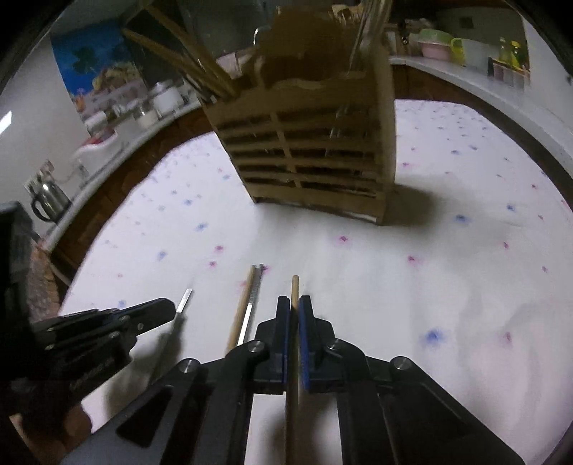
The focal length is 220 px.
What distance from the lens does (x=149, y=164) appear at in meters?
1.015

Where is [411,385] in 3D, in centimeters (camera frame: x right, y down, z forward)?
(3.6, 4.2, 4.9)

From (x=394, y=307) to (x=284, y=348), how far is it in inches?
3.31

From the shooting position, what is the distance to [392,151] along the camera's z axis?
0.145 m

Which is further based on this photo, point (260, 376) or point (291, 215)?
point (291, 215)

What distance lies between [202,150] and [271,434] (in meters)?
0.502

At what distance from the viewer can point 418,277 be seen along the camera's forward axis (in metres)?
0.130

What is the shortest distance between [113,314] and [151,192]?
0.335 metres

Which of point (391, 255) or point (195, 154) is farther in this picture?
point (195, 154)

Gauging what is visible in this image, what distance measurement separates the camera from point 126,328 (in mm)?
110

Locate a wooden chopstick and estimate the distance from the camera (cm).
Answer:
(294, 286), 13.9 cm

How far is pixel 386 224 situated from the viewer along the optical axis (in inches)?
6.56

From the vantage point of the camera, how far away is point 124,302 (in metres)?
0.194

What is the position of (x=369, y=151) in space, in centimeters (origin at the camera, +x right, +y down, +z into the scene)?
(4.9, -6.0, 12.4)

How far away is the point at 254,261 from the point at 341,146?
0.366ft

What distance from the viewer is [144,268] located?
219mm

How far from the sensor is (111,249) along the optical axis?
0.915 ft

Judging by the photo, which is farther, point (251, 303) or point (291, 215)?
point (291, 215)
